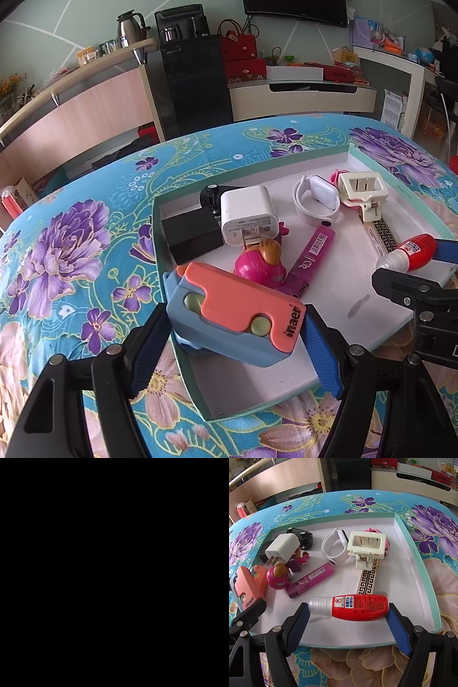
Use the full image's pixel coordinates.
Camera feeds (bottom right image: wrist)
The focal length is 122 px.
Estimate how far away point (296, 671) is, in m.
0.113
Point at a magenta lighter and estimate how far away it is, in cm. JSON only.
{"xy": [311, 580], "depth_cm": 17.4}
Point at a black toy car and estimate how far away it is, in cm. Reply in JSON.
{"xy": [303, 536], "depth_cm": 20.4}
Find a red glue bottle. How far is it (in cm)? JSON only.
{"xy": [357, 608], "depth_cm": 10.4}
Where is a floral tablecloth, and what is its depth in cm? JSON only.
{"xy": [446, 531], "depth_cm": 22.2}
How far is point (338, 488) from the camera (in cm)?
126.9
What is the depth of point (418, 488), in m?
0.946
